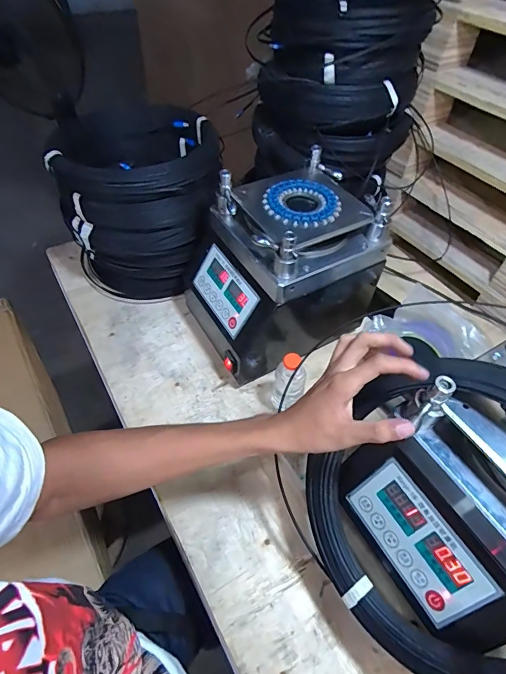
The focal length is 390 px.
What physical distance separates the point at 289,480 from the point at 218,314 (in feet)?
0.952

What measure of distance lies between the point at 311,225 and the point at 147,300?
1.355ft

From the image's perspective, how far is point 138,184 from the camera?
63.4cm

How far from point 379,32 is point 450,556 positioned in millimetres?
816

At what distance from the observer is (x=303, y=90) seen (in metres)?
0.781

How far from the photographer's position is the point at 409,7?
677 millimetres

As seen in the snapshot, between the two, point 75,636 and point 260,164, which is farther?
point 260,164

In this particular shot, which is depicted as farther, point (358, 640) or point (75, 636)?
point (358, 640)

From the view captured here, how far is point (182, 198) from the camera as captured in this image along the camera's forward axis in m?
0.693

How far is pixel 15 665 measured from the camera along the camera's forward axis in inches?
8.51

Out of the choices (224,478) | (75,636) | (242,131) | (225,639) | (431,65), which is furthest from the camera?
(242,131)

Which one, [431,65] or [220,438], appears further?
[431,65]

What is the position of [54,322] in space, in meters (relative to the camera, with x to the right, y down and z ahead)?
(-0.867, -0.065, 1.715)

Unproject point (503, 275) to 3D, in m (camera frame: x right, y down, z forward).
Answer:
(0.583, -0.142, 0.915)

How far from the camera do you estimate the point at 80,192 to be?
661 millimetres

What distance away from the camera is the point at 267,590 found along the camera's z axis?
0.521m

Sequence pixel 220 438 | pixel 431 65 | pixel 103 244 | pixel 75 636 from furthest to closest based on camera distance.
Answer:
pixel 431 65, pixel 103 244, pixel 220 438, pixel 75 636

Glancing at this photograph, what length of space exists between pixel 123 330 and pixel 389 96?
2.273ft

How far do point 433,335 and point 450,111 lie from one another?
25.27 inches

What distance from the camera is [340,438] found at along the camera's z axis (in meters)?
0.387

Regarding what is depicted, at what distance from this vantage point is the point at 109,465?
15.76 inches

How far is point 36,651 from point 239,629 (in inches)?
13.11

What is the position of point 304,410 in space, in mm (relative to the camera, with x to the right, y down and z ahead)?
(53, 76, 406)
